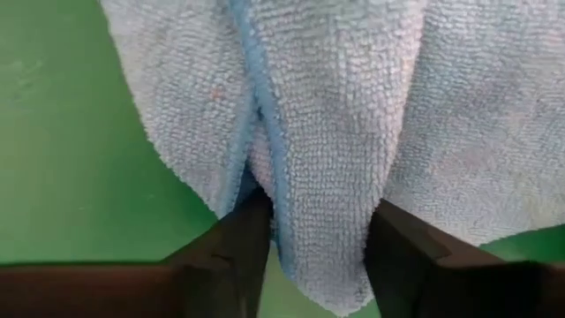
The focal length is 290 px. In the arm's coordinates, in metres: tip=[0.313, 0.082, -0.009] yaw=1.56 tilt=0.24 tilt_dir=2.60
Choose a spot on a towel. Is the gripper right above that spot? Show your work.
Towel: pixel (344, 102)
Going straight down, the gripper lands at: (309, 207)
Error right in the image ≈ 0.004 m
Error up in the image ≈ 0.038 m
Image right, in the arm's axes = (cos(yaw), sin(yaw)) = (cos(1.56), sin(1.56)) = (0.011, 1.000)
Image up, in the arm's axes = (-sin(yaw), cos(yaw)) = (-1.000, 0.011)
Move = error right * image right + error up * image up = 0.004 * (0.011, 1.000) + 0.038 * (-1.000, 0.011) = (-0.038, 0.004) m
New position = tip + move = (0.313, 0.082) + (-0.038, 0.004) = (0.275, 0.086) m
Length of the move = sqrt((-0.038)^2 + 0.004^2) = 0.038 m
Lined up (within 0.02 m)? 0.038 >= 0.02, so no
